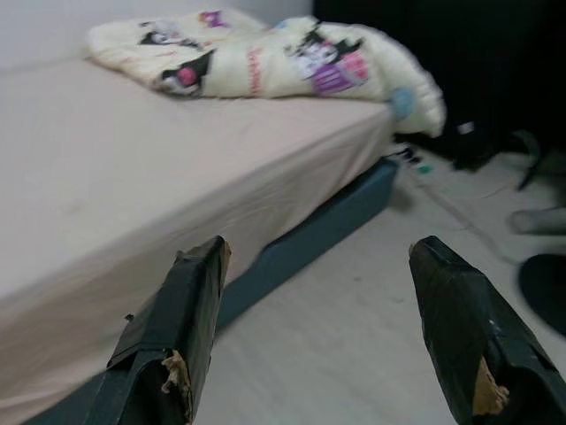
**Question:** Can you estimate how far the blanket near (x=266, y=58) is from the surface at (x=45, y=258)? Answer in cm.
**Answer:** approximately 66.7 centimetres

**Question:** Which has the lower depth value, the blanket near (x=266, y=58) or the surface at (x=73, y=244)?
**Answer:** the surface at (x=73, y=244)

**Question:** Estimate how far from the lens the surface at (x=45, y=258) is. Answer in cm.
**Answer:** approximately 54.8 centimetres

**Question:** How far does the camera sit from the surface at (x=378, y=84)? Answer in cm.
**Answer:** approximately 94.3 centimetres

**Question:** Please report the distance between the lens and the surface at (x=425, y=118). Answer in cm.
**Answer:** approximately 93.7 centimetres

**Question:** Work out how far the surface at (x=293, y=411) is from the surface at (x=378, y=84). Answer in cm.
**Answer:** approximately 82.2 centimetres

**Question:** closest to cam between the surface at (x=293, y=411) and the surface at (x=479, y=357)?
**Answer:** the surface at (x=479, y=357)

